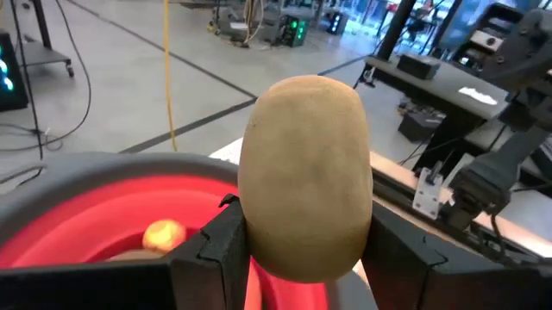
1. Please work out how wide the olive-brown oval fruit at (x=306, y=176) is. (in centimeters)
4.4 centimeters
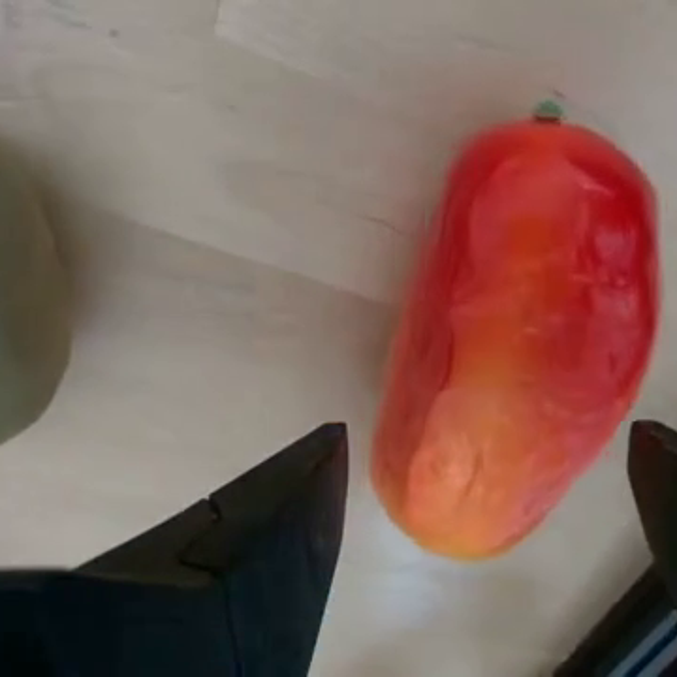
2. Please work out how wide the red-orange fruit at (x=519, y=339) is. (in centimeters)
5.3 centimeters
